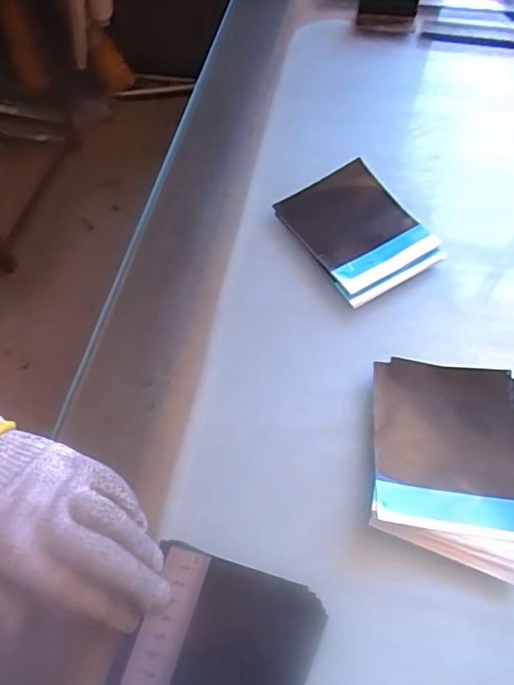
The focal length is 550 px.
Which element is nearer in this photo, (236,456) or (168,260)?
(236,456)

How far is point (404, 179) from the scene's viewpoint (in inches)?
21.48

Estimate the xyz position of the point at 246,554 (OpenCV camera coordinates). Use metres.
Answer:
(-0.006, 0.137, 0.354)

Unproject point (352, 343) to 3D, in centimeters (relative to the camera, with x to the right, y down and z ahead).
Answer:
(7.8, 0.1, 44.5)

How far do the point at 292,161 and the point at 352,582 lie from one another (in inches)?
15.42

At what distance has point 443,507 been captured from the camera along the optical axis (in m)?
0.37

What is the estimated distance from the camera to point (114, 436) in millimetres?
403

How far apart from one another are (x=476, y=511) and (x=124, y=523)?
23.1cm

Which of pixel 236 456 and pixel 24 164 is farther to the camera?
pixel 24 164

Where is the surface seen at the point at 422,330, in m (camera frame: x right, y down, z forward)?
(0.145, -0.011, 0.477)

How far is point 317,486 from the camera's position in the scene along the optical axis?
386 millimetres

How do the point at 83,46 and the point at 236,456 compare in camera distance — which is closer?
the point at 236,456

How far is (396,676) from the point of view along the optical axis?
0.33 m

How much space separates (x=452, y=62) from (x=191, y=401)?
0.54 metres

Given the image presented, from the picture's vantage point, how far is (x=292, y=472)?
39.2 cm

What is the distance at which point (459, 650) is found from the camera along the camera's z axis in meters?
0.34

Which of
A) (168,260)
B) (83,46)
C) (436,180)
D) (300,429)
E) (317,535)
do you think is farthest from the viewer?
(83,46)

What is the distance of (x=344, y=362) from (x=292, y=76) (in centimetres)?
38.3

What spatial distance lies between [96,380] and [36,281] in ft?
3.88

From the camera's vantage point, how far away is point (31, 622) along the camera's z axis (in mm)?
692

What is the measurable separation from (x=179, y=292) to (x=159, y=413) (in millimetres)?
110

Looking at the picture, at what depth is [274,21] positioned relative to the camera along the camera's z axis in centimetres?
74.8

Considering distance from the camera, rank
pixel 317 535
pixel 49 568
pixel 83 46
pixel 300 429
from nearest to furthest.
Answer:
pixel 49 568 → pixel 317 535 → pixel 300 429 → pixel 83 46
